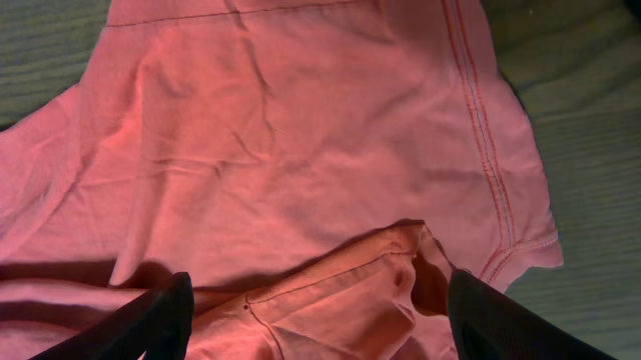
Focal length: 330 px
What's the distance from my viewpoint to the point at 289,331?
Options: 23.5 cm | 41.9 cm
23.5 cm
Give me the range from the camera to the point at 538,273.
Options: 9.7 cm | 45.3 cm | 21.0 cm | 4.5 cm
21.0 cm
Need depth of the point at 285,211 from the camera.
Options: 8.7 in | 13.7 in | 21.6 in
8.7 in
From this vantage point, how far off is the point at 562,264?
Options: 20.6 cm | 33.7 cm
20.6 cm
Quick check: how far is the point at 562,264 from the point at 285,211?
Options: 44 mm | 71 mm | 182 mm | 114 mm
182 mm
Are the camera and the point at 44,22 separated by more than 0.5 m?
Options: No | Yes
No
